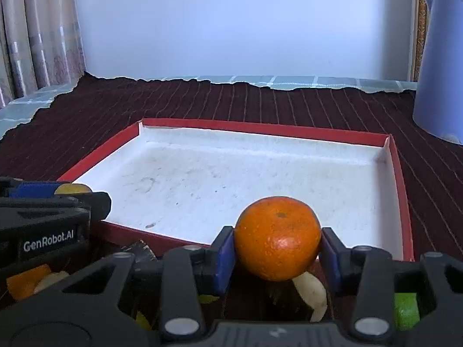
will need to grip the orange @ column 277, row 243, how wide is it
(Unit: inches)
Edge to edge, the orange @ column 277, row 243 spans 1.4 in.
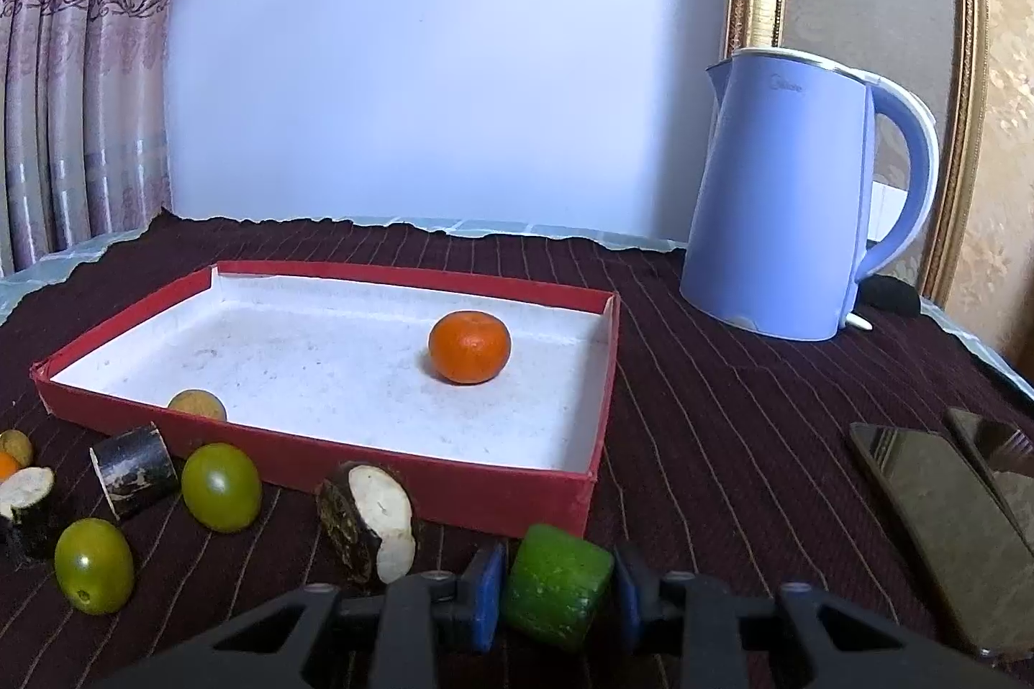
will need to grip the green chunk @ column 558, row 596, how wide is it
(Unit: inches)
Edge to edge, the green chunk @ column 558, row 596 spans 0.9 in.
